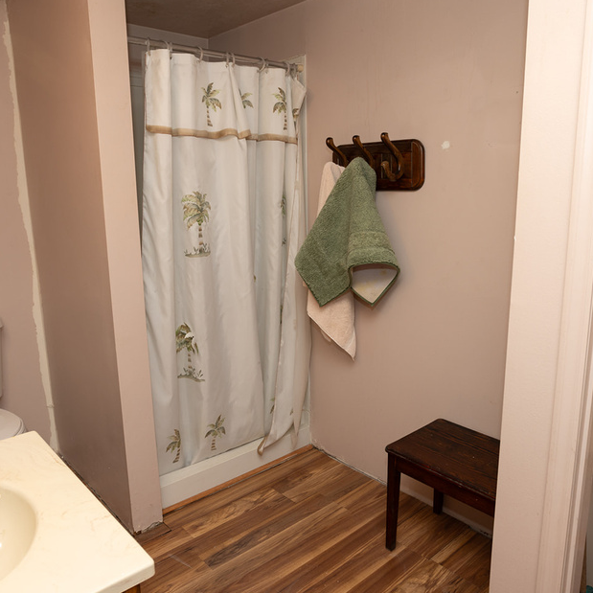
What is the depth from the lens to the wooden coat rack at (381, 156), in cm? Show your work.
Edge pixels: (332, 161), (425, 161)
Real span parallel to the image plane ≈ 36.1 cm
Span in the image = 425 − 332 = 93 px
Focal length ≈ 500 px
Depth = focal length × real span ÷ span in the image = 500 × 36.1 ÷ 93 = 194.1 cm
